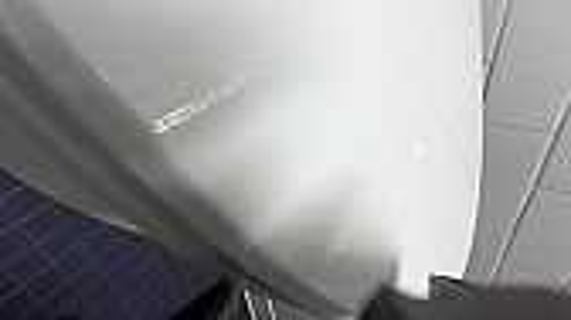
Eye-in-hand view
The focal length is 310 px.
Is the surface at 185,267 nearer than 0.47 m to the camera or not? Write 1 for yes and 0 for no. 0
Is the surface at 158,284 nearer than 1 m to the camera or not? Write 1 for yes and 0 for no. 1
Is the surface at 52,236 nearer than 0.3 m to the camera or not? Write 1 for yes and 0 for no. 0
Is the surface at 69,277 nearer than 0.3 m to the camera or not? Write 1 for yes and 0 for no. 0
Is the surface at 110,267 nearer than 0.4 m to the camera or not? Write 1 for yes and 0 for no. 0
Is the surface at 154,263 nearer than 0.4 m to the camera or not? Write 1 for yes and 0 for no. 0
